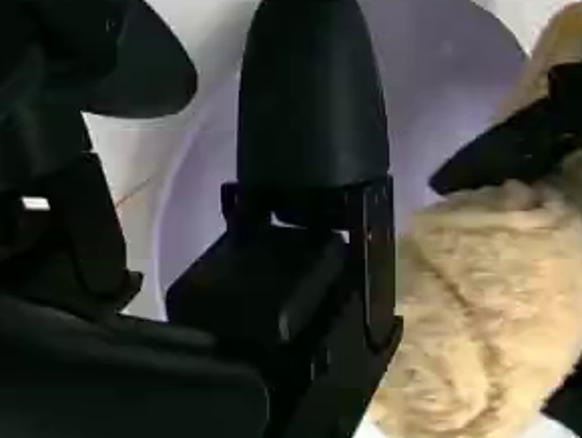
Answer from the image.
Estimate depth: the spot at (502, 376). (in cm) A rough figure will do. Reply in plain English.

The estimated depth of the spot at (502, 376) from the camera is 18 centimeters.

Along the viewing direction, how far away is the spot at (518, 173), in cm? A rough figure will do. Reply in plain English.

Seen from the camera, the spot at (518, 173) lies at a depth of 19 centimeters.

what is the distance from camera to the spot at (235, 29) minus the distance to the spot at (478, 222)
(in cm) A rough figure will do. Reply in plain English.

Depth-wise, the spot at (235, 29) exceeds the spot at (478, 222) by 10 centimeters.

